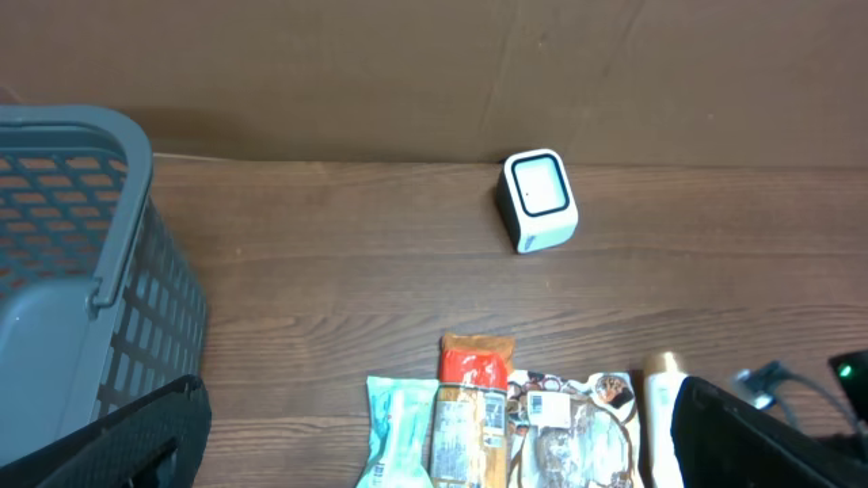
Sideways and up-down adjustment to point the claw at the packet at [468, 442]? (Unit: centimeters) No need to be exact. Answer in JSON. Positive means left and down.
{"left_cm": -4, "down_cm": 34}
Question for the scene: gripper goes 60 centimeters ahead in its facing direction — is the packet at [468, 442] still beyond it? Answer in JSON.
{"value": false}
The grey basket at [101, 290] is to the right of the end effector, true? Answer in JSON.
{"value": false}
